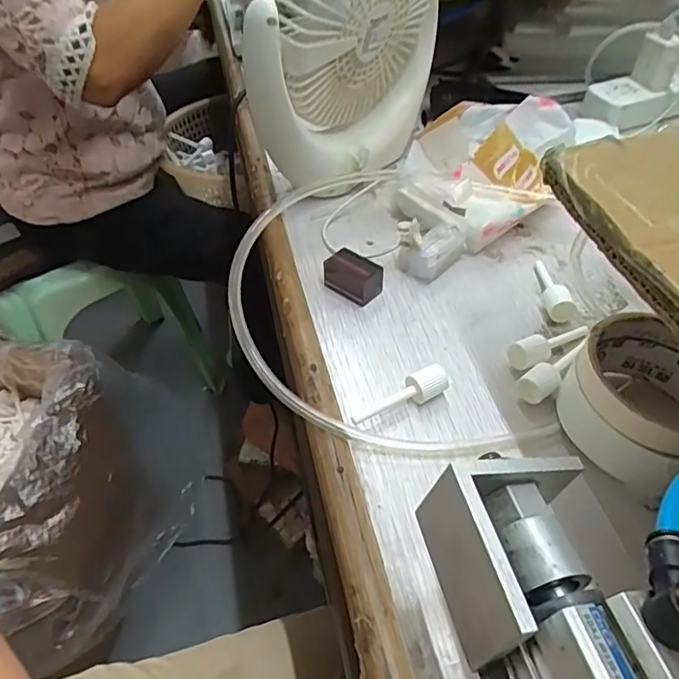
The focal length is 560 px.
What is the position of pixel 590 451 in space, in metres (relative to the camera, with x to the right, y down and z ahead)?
(0.138, 0.062, 0.306)

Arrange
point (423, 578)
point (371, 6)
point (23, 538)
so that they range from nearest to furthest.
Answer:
point (423, 578), point (371, 6), point (23, 538)

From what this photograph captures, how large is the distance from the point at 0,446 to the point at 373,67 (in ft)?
2.269

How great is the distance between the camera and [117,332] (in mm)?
1452

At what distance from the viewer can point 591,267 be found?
17.00 inches

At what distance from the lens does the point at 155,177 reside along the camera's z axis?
2.806 ft

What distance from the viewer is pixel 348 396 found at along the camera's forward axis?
0.347 m

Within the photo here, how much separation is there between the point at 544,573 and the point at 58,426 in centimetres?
59.1

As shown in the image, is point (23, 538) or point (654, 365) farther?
point (23, 538)

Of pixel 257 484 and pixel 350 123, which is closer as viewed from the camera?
pixel 350 123

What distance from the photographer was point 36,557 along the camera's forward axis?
57.9 cm

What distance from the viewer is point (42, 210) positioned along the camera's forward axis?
2.566 ft

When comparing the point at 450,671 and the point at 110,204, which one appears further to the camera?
the point at 110,204

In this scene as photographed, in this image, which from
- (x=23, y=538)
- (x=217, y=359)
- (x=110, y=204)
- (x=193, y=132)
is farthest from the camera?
(x=217, y=359)

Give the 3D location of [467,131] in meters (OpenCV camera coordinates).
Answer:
(0.110, -0.180, 0.480)

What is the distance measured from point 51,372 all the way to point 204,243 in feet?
0.968

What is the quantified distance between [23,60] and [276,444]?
0.687 meters

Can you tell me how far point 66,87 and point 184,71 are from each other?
19.63 inches

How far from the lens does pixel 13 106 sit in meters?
0.676

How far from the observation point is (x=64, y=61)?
0.549 metres

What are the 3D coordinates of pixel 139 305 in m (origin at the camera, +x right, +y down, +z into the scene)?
(-0.505, -0.086, 1.398)

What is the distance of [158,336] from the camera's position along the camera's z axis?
1.474 metres

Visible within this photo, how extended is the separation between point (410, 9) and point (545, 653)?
460mm
